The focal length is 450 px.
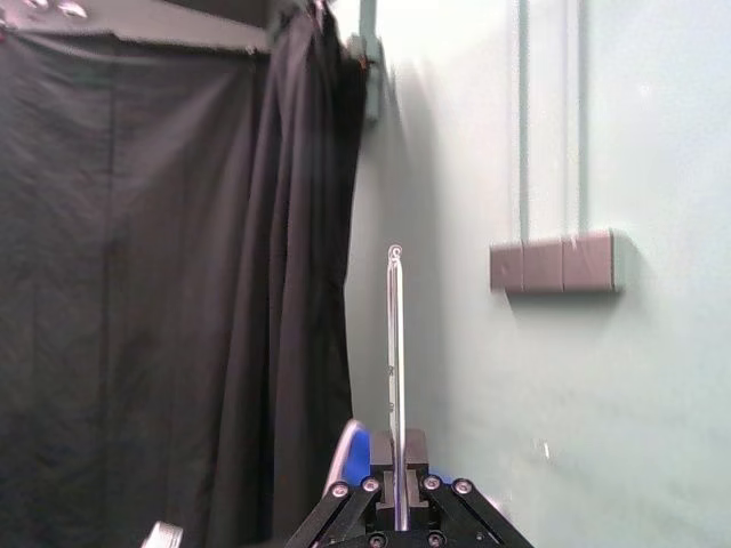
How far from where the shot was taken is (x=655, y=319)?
645 mm

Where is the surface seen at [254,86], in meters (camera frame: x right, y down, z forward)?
(-0.340, -0.574, 1.315)

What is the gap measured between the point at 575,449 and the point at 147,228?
3.788 ft

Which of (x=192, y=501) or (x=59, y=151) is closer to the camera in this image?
(x=192, y=501)

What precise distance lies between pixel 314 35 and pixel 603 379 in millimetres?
1014

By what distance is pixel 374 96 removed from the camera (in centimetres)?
142.2

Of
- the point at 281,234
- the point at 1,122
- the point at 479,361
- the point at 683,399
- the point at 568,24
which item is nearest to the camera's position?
the point at 683,399

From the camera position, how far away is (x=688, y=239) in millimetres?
609

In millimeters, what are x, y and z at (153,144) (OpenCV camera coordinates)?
(-605, -383, 1249)

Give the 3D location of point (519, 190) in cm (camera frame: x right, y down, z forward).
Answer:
(29.4, -18.0, 88.4)

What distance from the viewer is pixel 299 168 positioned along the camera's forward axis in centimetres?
107.7

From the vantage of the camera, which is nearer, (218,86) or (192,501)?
(192,501)

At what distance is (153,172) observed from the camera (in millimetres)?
1240

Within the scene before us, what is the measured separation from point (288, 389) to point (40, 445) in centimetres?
71.4

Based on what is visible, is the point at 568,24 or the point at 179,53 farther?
the point at 179,53

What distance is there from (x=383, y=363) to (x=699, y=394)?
0.86 meters

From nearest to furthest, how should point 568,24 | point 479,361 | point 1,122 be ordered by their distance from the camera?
point 568,24 → point 479,361 → point 1,122

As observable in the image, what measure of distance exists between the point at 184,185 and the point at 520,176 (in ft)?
2.96

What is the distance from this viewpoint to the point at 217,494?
1.07 metres

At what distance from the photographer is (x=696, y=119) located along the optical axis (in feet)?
1.99

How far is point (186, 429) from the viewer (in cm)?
117.0

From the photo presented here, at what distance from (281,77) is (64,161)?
63.4 centimetres

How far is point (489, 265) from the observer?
90.3 centimetres
